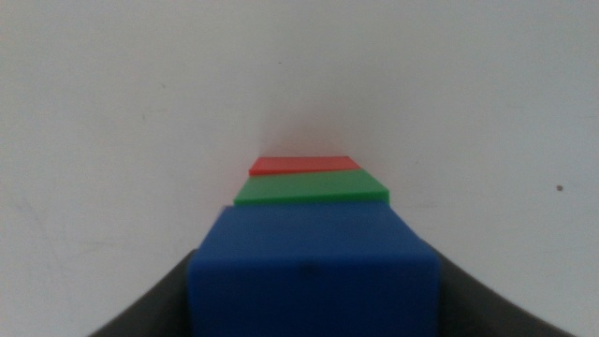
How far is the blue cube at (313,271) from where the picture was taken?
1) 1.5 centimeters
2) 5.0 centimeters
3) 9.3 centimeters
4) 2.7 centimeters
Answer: 3) 9.3 centimeters
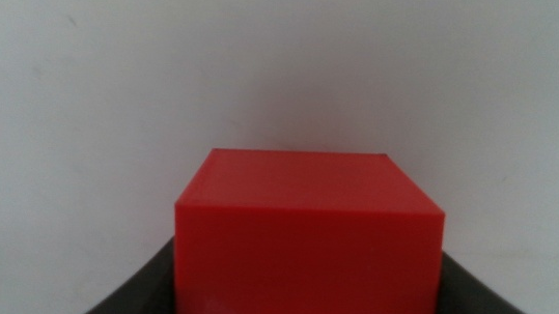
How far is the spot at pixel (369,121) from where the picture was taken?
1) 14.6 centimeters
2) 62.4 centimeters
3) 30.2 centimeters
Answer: 1) 14.6 centimeters
